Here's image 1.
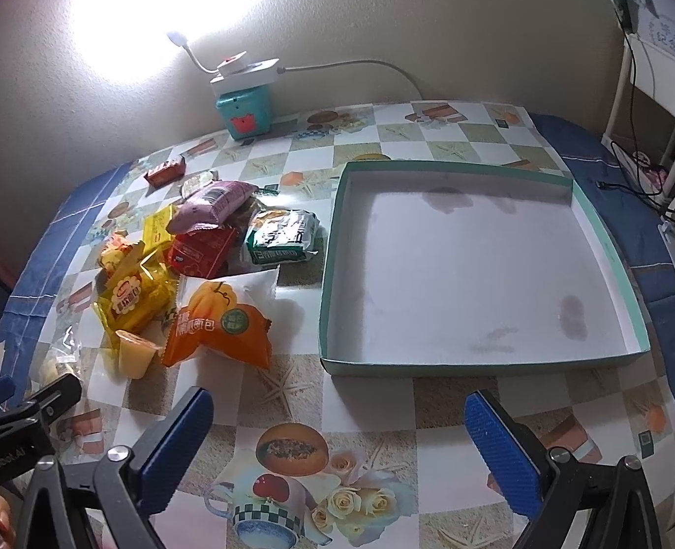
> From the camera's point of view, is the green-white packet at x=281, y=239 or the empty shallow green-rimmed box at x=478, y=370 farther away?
The green-white packet
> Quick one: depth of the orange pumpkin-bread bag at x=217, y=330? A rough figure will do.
201 mm
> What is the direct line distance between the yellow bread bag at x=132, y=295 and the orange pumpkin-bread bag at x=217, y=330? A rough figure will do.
122 mm
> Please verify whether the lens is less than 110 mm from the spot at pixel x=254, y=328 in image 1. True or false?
False
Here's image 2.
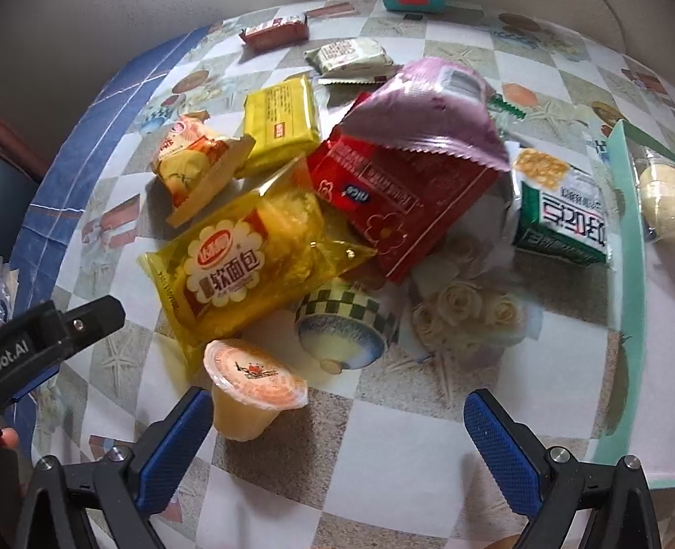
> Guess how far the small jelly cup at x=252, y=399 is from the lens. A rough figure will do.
103 mm
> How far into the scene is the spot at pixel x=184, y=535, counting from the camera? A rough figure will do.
114 mm
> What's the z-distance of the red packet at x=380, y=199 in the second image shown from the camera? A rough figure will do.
131 mm
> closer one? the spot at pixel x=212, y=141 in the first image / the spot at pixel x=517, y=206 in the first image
The spot at pixel x=517, y=206 in the first image
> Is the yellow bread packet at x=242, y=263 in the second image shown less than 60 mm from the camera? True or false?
False
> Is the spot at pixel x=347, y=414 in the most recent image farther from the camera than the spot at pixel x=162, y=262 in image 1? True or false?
False
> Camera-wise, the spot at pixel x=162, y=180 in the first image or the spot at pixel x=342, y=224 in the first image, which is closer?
The spot at pixel x=342, y=224 in the first image
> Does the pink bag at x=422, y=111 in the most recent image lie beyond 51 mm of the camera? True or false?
True
